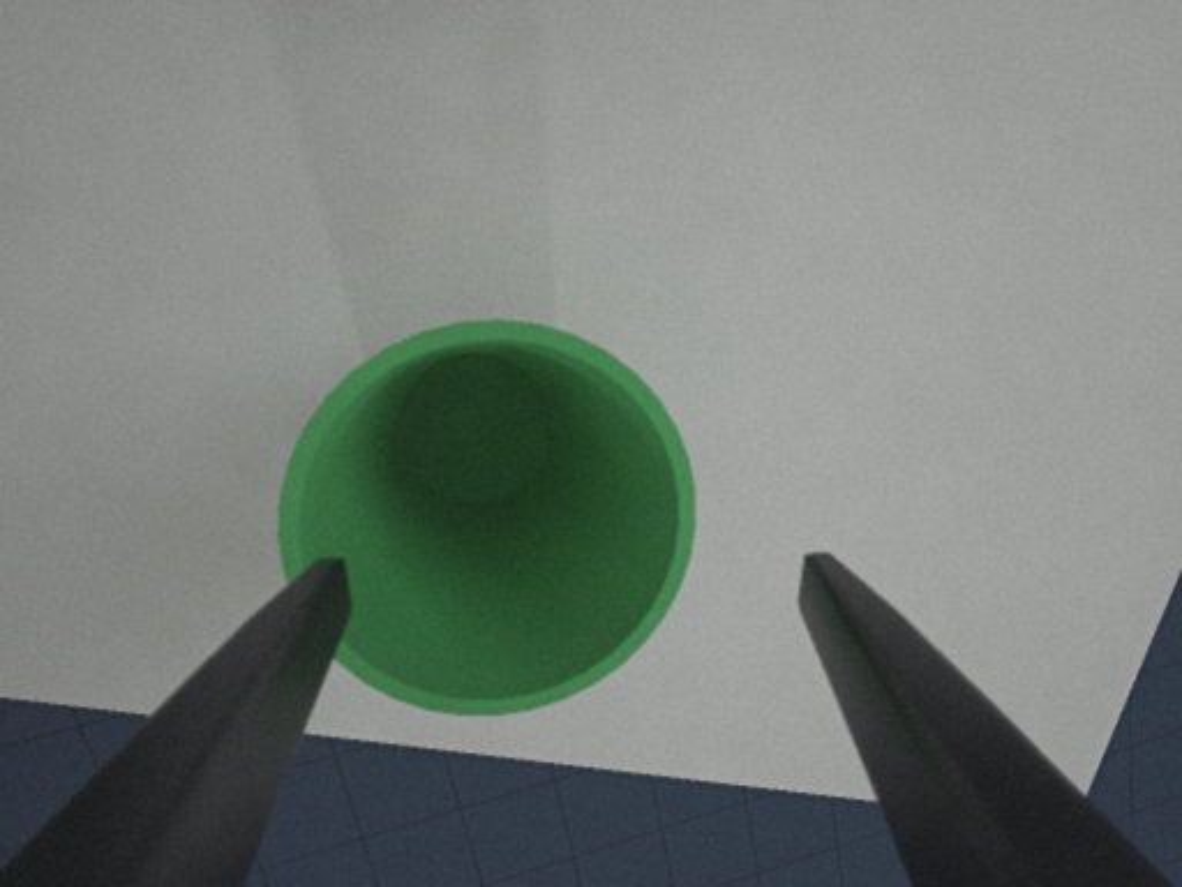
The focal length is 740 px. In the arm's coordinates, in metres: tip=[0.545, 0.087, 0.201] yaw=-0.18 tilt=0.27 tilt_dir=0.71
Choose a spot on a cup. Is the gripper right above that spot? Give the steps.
Cup: pixel (492, 516)
Going straight down, the gripper lands at: (507, 425)
Error right in the image ≈ -0.005 m
Error up in the image ≈ -0.022 m
Image right, in the arm's axes = (cos(yaw), sin(yaw)) = (cos(-0.18), sin(-0.18)) = (0.984, -0.179)
Image up, in the arm's axes = (-sin(yaw), cos(yaw)) = (0.179, 0.984)
Move = error right × image right + error up × image up = -0.005 × (0.984, -0.179) + (-0.022) × (0.179, 0.984) = (-0.009, -0.021) m
Target = tip + move = (0.545, 0.087) + (-0.009, -0.021) = (0.536, 0.066) m
Distance to move = √((-0.009)² + (-0.021)²) = 0.023 m
Lined up (within 0.02 m)? 0.023 ≥ 0.02, so no
